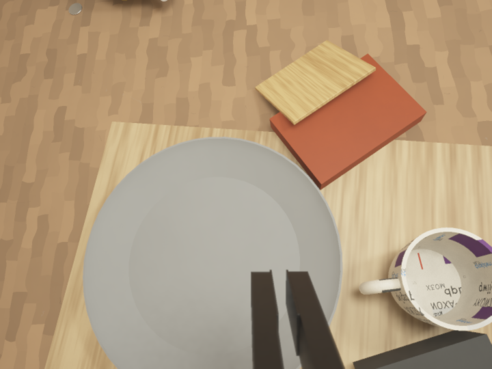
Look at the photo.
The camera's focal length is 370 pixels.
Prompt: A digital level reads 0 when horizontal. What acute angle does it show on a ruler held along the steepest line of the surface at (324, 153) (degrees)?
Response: ~0°

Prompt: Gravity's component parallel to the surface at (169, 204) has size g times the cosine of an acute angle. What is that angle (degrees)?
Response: ~90°

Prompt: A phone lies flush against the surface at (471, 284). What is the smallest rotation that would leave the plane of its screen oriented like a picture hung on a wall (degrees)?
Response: ~6°

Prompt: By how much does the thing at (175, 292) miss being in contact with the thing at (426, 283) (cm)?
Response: ~1.5 cm

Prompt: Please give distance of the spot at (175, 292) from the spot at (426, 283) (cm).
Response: ~23.0 cm

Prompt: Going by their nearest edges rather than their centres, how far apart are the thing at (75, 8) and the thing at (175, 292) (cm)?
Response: ~26.1 cm

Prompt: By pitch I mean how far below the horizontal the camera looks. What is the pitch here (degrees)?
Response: ~70°

